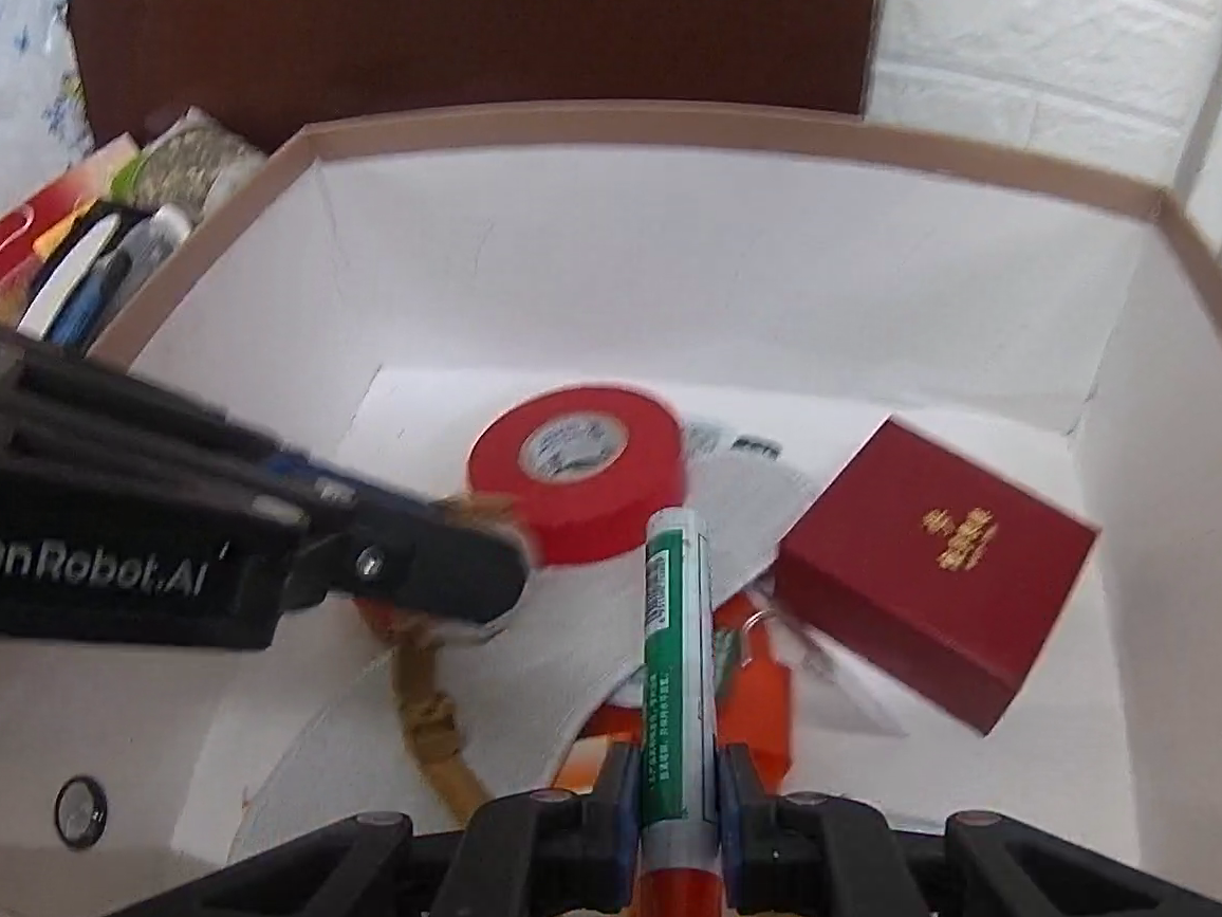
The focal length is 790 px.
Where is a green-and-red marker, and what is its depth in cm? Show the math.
Pixel: (678, 668)
Opposite edges: (642, 741), (715, 743)
Span in the image = sqrt((715 - 642)^2 + (743 - 741)^2) = 73 px
True span ≈ 1.3 cm
Distance from the camera = focal length * true span / span in the image = 790 * 1.3 / 73 = 14.1 cm
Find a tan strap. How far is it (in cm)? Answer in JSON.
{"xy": [434, 721], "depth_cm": 19.3}
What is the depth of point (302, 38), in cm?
32.4
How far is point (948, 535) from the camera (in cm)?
22.2
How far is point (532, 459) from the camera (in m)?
0.257
